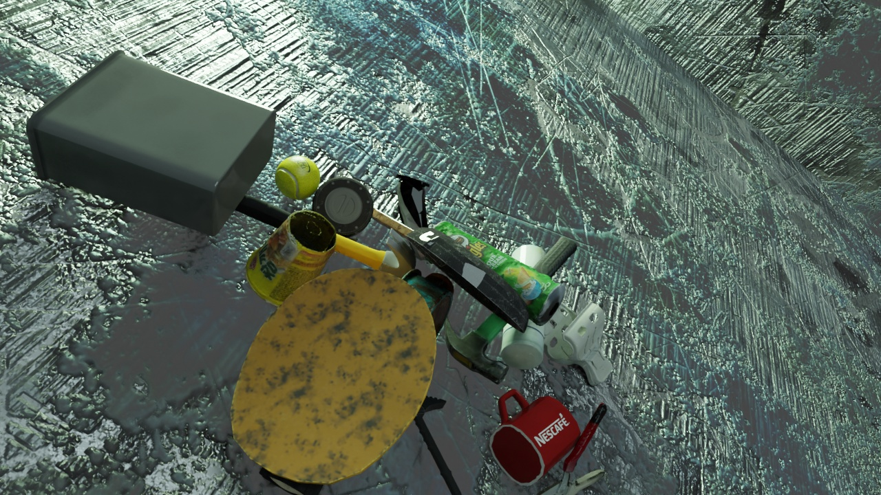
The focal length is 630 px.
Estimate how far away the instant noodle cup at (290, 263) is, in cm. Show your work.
Edge pixels: (329, 221), (257, 294)
Physical size across the line of sight ≈ 13.4 cm
Size in pixels = √((329 - 257)² + (294 - 221)²) = 103 px
Distance from the camera = focal length · physical size / size in pixels = 630 · 13.4 / 103 = 82.0 cm
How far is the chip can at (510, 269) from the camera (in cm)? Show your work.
Edge pixels: (433, 226), (557, 308)
Physical size across the line of sight ≈ 22.6 cm
Size in pixels = √((557 - 433)² + (308 - 226)²) = 149 px
Distance from the camera = focal length · physical size / size in pixels = 630 · 22.6 / 149 = 95.6 cm
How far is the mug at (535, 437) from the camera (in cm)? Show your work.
Edge pixels: (496, 461), (560, 401)
Physical size across the line of sight ≈ 12.1 cm
Size in pixels = √((560 - 496)² + (461 - 401)²) = 88 px
Distance from the camera = focal length · physical size / size in pixels = 630 · 12.1 / 88 = 86.6 cm
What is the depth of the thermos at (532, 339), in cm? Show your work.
Edge pixels: (528, 244), (520, 369)
Physical size across the line of sight ≈ 20.8 cm
Size in pixels = √((528 - 520)² + (369 - 244)²) = 125 px
Distance from the camera = focal length · physical size / size in pixels = 630 · 20.8 / 125 = 104.8 cm
